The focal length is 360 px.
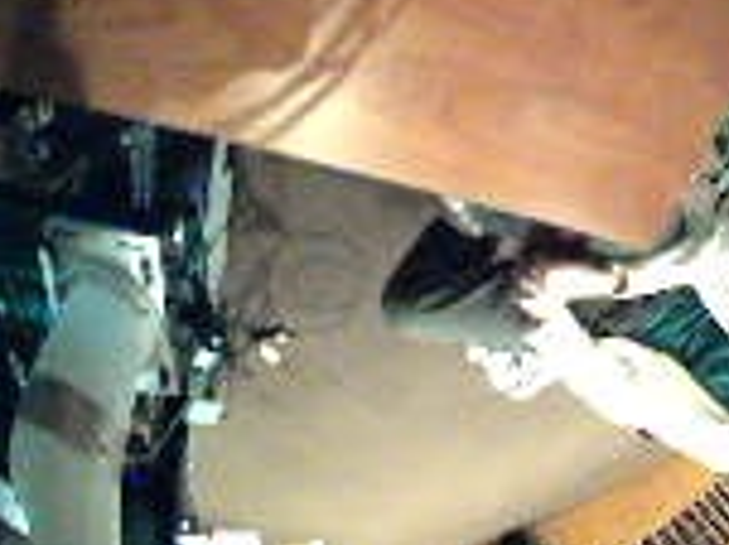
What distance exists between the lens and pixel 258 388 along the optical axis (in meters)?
1.494

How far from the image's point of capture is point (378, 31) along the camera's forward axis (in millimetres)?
195

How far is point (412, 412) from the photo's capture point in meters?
1.743

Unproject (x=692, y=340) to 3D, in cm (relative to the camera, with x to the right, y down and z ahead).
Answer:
(61.5, 15.6, 50.3)

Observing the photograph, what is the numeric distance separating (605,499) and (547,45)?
527.8cm

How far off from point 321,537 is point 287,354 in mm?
1950

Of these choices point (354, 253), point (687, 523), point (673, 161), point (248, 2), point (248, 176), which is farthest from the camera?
point (687, 523)

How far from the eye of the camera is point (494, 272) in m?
0.670

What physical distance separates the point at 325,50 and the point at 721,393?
2.655 feet

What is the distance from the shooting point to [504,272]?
0.668 m

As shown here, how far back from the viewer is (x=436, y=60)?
205mm

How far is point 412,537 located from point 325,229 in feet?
9.691

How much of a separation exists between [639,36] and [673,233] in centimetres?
44.3

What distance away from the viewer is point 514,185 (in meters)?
0.259

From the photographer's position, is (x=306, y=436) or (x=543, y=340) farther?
(x=306, y=436)

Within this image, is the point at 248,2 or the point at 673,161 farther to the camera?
the point at 673,161

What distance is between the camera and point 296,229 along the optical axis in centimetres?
114.1

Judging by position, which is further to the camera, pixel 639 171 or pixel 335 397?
pixel 335 397

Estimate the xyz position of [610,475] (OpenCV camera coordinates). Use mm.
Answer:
(2587, 2525, 3274)

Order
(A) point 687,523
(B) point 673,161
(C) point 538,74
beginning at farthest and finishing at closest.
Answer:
(A) point 687,523
(B) point 673,161
(C) point 538,74

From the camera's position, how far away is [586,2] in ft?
0.576

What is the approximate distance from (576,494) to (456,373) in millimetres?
3319

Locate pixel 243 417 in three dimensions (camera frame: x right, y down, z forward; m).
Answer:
(-0.547, 0.598, 1.584)
